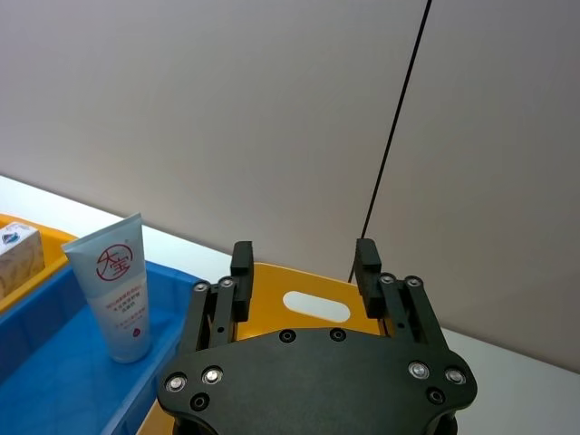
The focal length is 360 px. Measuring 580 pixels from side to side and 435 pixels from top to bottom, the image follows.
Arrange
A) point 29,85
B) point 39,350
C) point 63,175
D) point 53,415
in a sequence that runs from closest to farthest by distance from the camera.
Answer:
1. point 53,415
2. point 39,350
3. point 29,85
4. point 63,175

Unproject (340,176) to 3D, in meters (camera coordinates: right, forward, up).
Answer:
(0.059, 0.438, 0.049)

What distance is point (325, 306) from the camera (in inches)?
20.16

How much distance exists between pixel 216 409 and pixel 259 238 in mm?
449

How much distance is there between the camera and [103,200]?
2.056ft

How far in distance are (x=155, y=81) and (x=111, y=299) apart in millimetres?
280

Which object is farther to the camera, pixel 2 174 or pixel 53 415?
pixel 2 174

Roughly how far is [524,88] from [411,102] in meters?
0.100

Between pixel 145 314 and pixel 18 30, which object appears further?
pixel 18 30

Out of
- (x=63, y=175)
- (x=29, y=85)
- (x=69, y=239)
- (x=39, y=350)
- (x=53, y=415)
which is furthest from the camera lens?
(x=63, y=175)

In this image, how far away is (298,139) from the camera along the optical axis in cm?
43.0

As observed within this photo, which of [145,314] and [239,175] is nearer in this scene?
[145,314]

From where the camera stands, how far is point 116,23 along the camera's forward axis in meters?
0.436

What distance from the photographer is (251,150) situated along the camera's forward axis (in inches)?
18.21

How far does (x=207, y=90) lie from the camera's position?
0.439m

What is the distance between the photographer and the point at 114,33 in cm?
44.4

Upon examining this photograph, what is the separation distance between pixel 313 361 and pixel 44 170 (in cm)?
70.9

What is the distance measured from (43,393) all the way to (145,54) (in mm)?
403

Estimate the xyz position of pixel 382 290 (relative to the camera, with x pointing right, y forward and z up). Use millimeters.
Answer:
(38, 150, -31)

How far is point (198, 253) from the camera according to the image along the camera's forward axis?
583mm

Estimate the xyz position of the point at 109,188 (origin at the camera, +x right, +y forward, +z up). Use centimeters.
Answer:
(-31.1, 60.3, 4.8)

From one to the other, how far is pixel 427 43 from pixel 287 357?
33.8cm

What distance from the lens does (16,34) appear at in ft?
1.639
